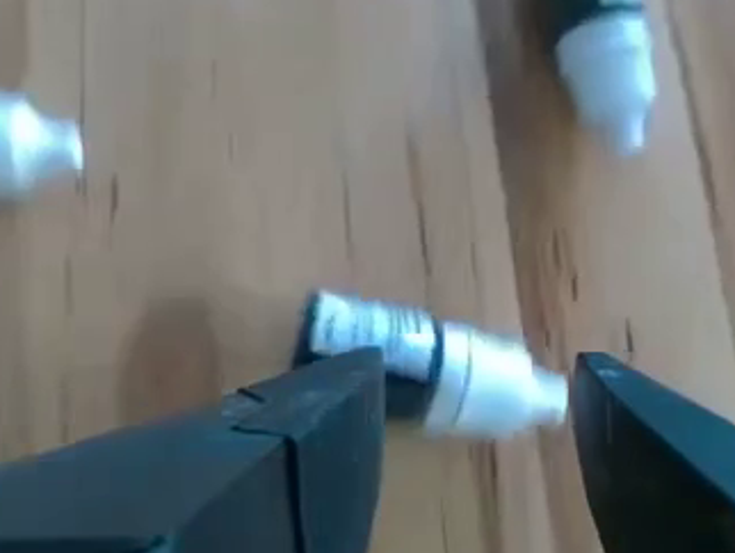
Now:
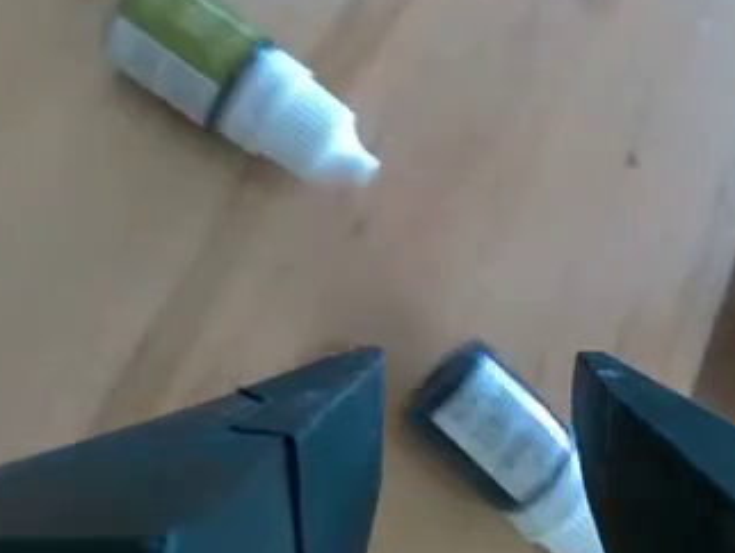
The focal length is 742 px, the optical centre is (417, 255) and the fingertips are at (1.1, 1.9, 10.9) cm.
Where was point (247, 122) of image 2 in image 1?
out of view
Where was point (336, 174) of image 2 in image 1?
[50, 170]
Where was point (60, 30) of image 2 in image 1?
out of view
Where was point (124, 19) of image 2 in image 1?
out of view
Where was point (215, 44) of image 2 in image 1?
out of view
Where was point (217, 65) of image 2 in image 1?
out of view
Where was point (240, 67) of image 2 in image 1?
out of view
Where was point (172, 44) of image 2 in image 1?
out of view
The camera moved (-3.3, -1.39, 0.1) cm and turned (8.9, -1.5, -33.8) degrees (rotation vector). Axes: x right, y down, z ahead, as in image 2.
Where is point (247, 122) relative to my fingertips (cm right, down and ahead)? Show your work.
Same point in image 1: out of view, so can't triangulate
Depth by eye: about 12.4 cm
Right of the camera = (x - centre x) * depth / focal length = (247 - 417) * 12.4 / 742 = -2.8 cm
Down from the camera = (y - centre y) * depth / focal length = (122 - 255) * 12.4 / 742 = -2.2 cm
From the fingertips = (right, down, depth) - fingertips = (-2.8, -2.2, 12.4) - (1.1, 1.9, 10.9) = (-3.9, -4.1, 1.5) cm
Between the fingers? no
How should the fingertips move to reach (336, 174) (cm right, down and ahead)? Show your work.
Same point in image 1: (50, 170)
Lens distortion: small
With the camera's turn undone = (50, 170) rotated by (-8.9, 1.5, 33.8) degrees = (155, 102)
Shift in x = 155 - 336 = -181 px
Pixels from centre = 155 - 417 = -262 px
Depth = (focal length * move right - pixels from centre * move ahead) / shift = (742 * (-3.3) - (-262) * 0.1) / (-181) = (-2448.6 - (-26.2)) / (-181) = -2422.4 / (-181) = 13.4 cm
Right of the camera = (x - centre x) * depth / focal length = (336 - 417) * 13.4 / 742 = -1.5 cm
Down from the camera = (y - centre y) * depth / focal length = (174 - 255) * 13.4 / 742 = -1.5 cm
From the fingertips = (right, down, depth) - fingertips = (-1.5, -1.5, 13.4) - (1.1, 1.9, 10.9) = (-2.6, -3.4, 2.5) cm
Between the fingers? no
